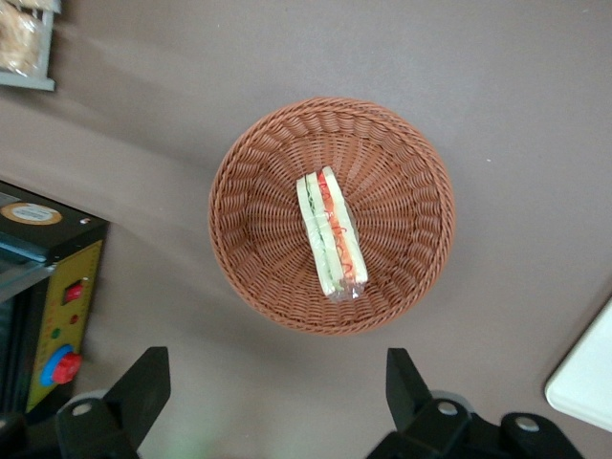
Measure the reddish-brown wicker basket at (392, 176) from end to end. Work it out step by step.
Real size ≈ 29.2 cm
Endpoints: (208, 216), (453, 216)
Size in the image = 453 − 208 = 245 px
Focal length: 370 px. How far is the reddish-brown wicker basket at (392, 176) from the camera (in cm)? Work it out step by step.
Distance from the camera = focal length × real size ÷ size in the image = 370 × 29.2 ÷ 245 = 44.1 cm
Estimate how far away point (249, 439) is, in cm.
61.7
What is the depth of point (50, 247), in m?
0.405
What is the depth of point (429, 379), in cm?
56.2
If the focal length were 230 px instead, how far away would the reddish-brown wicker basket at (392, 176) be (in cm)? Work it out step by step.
Distance from the camera = focal length × real size ÷ size in the image = 230 × 29.2 ÷ 245 = 27.4 cm
